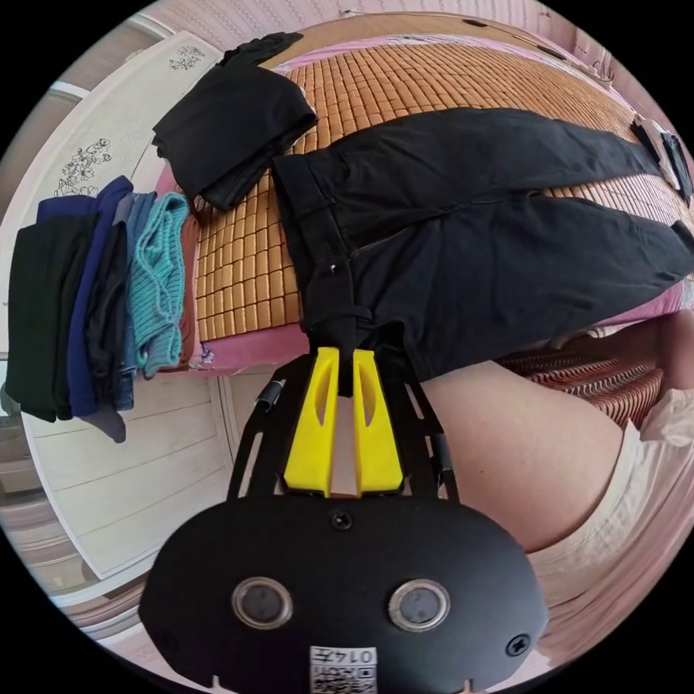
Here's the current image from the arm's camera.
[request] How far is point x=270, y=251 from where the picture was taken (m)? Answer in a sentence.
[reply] Point x=270, y=251 appears at a camera distance of 0.320 m.
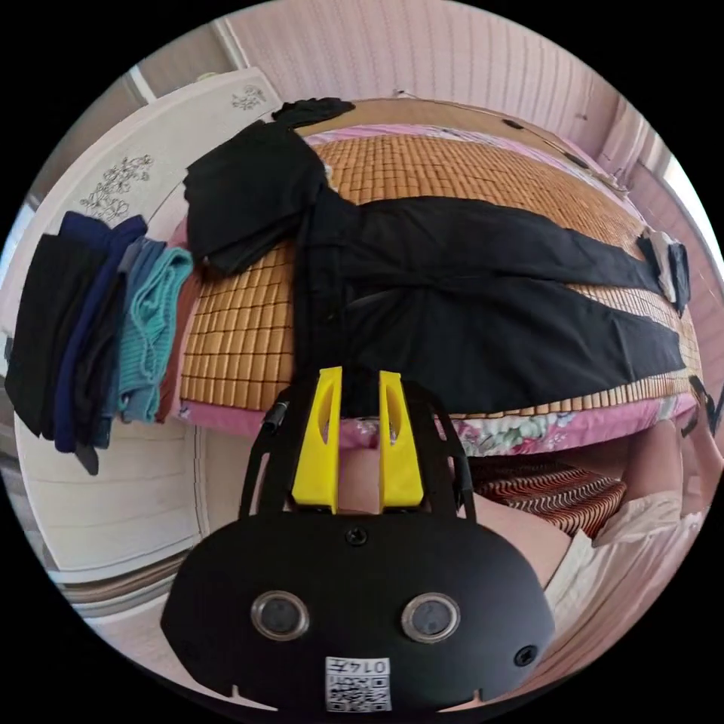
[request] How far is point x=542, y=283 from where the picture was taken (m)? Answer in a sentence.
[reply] Point x=542, y=283 appears at a camera distance of 0.233 m.
